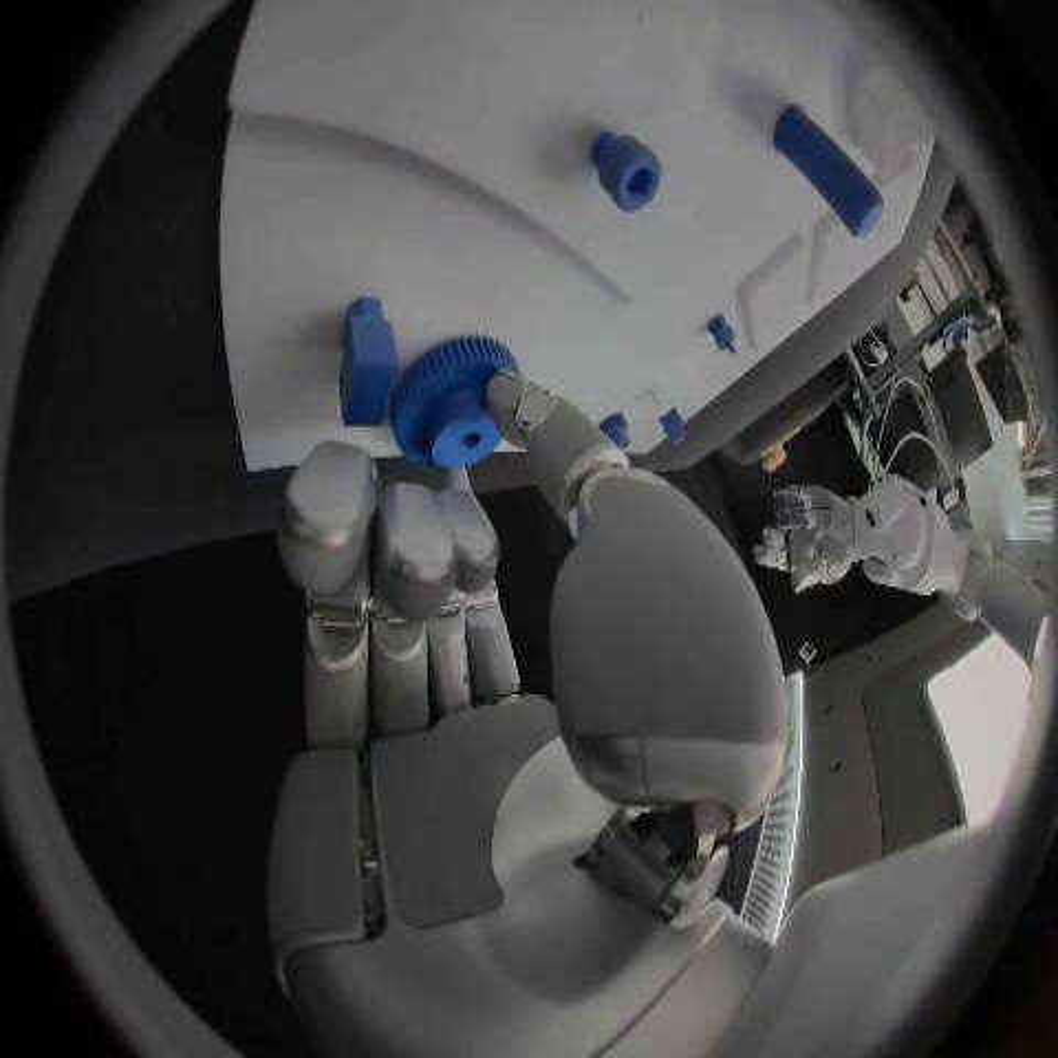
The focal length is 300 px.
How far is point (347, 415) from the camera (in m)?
0.072
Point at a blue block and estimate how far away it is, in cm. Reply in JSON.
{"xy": [369, 360], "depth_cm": 6.1}
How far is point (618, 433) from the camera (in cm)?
21.3
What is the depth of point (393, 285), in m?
0.072
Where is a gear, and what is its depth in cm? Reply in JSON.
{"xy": [457, 402], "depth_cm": 10.8}
